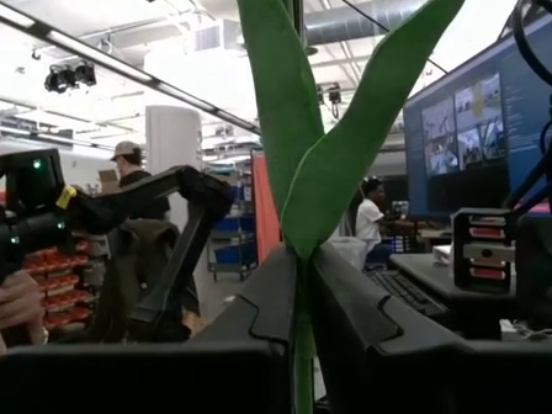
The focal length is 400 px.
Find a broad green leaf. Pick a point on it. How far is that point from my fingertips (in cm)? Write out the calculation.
Where the fingertips would meet: at (301, 261), depth ~ 10.9 cm
Broad green leaf: at (286, 95), depth ~ 11.3 cm
Forward = object depth - fingertip depth = 11.3 - 10.9 = 0.4 cm
Right of the fingertips ~ -0.4 cm
Down from the fingertips ~ -4.6 cm
Straight-line distance = sqrt(forward**2 + right**2 + down**2) = sqrt(0.4**2 + (-0.4)**2 + (-4.6)**2) = 4.6 cm
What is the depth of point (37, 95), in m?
4.422
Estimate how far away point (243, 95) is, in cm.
428.8
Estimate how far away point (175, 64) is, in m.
4.195
